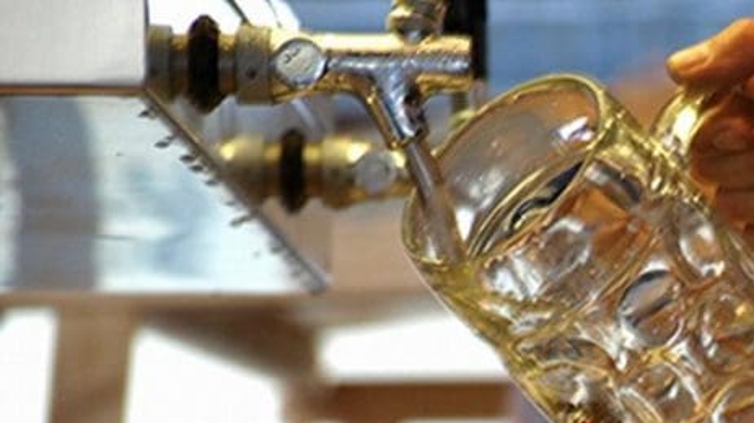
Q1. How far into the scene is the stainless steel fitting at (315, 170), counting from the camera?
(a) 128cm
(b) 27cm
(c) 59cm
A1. (a) 128cm

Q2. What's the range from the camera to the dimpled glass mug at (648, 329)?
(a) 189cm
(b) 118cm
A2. (b) 118cm

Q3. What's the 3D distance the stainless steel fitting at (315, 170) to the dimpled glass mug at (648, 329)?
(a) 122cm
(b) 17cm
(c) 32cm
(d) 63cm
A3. (b) 17cm

